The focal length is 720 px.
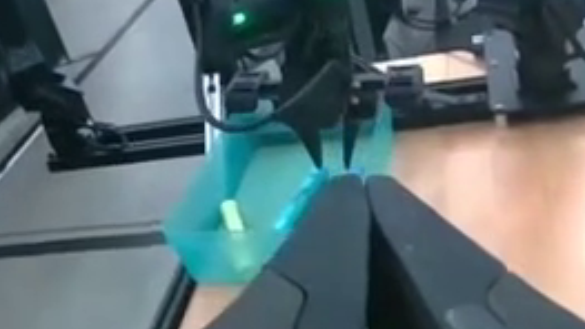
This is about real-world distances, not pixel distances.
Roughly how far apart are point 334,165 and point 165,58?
2992 mm

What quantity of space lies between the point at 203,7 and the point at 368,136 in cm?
25.7

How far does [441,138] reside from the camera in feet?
2.652

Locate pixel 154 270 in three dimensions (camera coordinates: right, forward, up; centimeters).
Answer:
(-41.6, 222.5, -31.5)

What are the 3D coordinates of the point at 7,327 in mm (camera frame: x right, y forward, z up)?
(-835, 2172, -476)

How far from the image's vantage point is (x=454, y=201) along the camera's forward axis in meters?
0.711

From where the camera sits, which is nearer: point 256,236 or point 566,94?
point 256,236

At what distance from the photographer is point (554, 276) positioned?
595mm

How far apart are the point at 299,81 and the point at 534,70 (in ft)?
0.987

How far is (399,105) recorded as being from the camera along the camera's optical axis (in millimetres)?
836

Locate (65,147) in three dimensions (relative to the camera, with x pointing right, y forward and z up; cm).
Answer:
(-30.3, 97.4, 2.3)

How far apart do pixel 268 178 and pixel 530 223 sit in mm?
303

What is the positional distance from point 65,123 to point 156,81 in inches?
99.06

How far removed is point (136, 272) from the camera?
2.236 meters

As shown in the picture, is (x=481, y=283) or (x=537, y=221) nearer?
(x=481, y=283)

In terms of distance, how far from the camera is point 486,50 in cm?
89.2

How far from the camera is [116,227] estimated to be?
2508 millimetres

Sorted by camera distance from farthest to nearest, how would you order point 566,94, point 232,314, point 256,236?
1. point 566,94
2. point 256,236
3. point 232,314

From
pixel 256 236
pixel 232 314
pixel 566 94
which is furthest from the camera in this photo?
pixel 566 94

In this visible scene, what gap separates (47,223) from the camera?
2.641 meters

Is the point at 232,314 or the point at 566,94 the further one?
the point at 566,94

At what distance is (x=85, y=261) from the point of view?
2.370 metres

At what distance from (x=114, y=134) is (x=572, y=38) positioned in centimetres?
60.0
